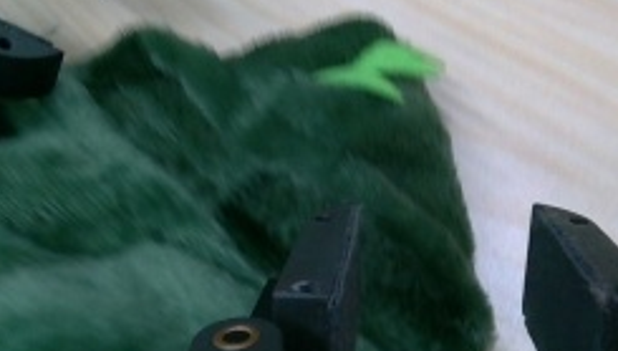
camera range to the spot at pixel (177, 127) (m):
0.164
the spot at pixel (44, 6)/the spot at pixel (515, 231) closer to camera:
spot at pixel (515, 231)
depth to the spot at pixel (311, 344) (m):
0.069
